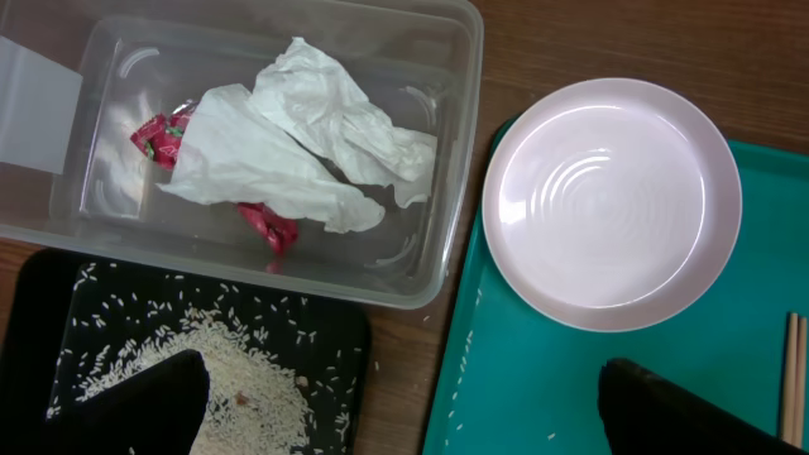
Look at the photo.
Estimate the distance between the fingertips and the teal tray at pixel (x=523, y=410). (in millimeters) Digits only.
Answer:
267
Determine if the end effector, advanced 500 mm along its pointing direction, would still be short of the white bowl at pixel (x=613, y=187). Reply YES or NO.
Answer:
NO
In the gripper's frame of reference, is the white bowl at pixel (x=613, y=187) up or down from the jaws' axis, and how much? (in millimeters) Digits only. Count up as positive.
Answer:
-40
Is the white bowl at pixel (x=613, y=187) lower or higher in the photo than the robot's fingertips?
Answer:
higher
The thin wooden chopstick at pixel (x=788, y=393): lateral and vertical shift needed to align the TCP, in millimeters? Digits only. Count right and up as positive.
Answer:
292, -177
